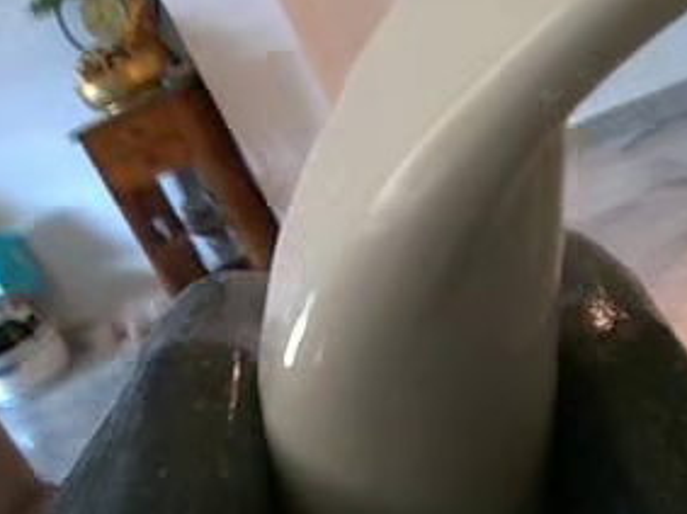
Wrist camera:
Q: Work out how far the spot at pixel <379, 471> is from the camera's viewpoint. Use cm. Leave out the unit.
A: 6.6
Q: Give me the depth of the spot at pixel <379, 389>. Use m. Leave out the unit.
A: 0.063
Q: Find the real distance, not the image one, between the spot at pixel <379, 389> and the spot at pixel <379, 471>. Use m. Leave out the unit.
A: 0.007
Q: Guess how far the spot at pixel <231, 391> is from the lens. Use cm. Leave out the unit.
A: 7.0
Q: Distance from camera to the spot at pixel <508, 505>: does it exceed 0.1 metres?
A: No.
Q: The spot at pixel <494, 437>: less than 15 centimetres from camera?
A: Yes.
